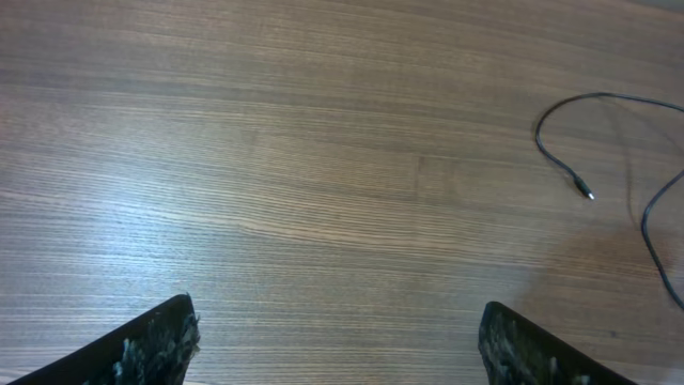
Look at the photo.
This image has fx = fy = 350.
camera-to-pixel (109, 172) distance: 30.7 centimeters
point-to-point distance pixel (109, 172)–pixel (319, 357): 24.5 centimeters
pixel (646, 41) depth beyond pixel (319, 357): 17.3 centimeters
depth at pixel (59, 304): 27.1 centimeters
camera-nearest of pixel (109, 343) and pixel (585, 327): pixel (109, 343)
